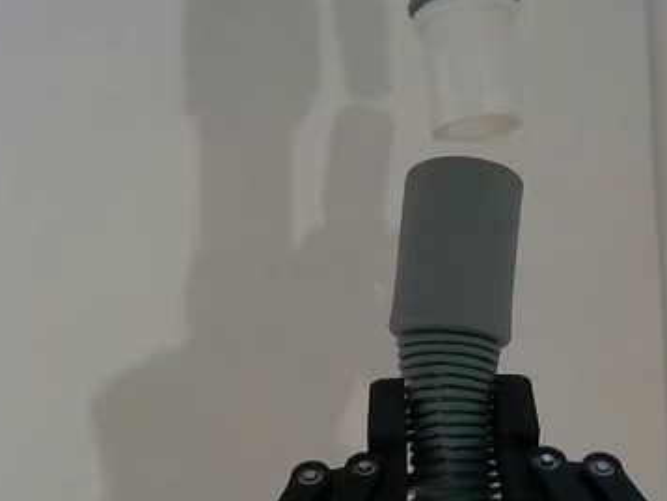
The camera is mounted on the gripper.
Query: how far is the spot at pixel column 315, row 351 from the spot at pixel column 196, row 244 in real life
(Unit: centimeters) Format: JSON
Result: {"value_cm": 5.9}
Query: Where along the depth axis is the spot at pixel column 528, row 326, counting from the camera (centimeters)? Format: JSON
Result: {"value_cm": 32.1}
Query: What's the straight distance from the spot at pixel column 541, row 149 over to the spot at pixel column 248, row 351 (centimeters)? Format: JSON
Result: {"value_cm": 16.3}
Query: Estimate the distance from the camera to the spot at pixel column 196, row 244. (Unit: centimeters) Format: JSON
Result: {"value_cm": 27.1}
Query: i need the depth for the spot at pixel column 379, row 230
(Unit: centimeters) Format: JSON
Result: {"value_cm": 29.9}
